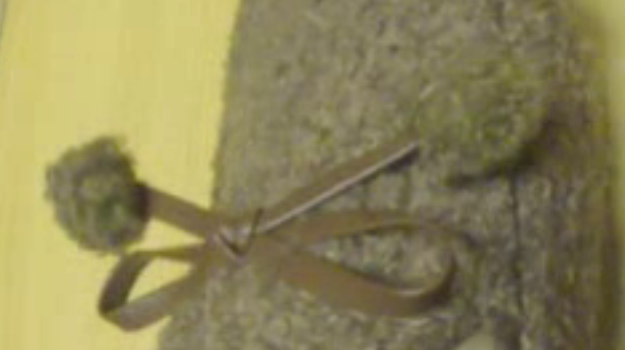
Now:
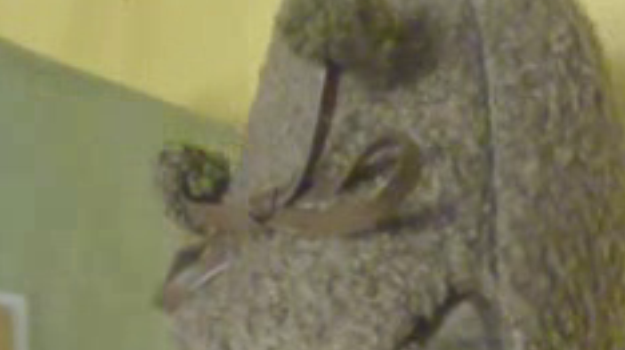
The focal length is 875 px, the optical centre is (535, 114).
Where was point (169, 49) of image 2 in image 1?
out of view
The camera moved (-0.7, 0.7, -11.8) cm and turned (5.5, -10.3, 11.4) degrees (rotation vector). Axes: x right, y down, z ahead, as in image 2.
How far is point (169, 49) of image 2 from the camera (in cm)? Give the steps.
In image 1: out of view, so can't triangulate
Depth ≈ 51.5 cm
